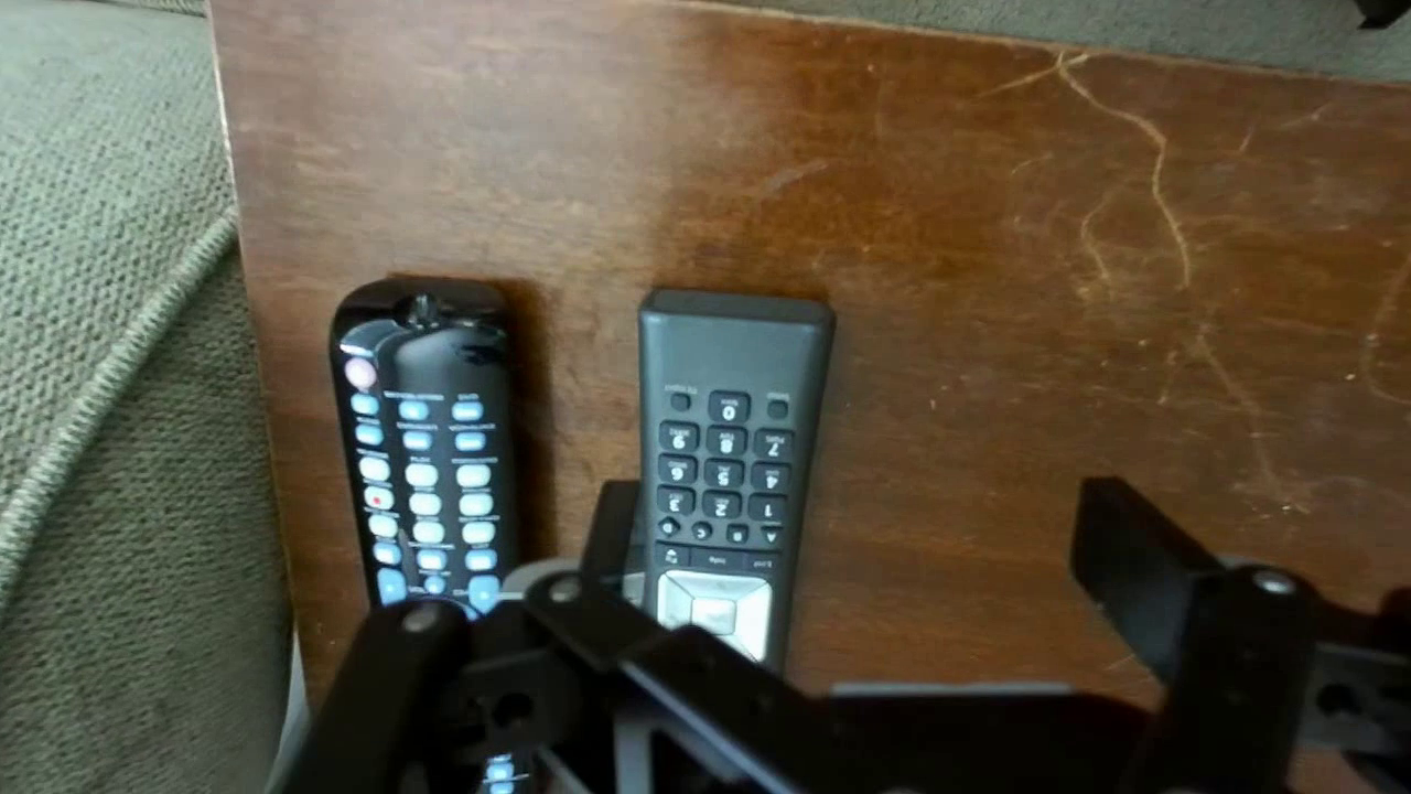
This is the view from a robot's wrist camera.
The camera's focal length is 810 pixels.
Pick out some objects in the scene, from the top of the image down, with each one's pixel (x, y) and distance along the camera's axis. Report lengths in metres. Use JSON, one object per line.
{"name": "black remote control", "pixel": [420, 365], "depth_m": 0.216}
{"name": "black remote control", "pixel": [732, 385], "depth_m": 0.212}

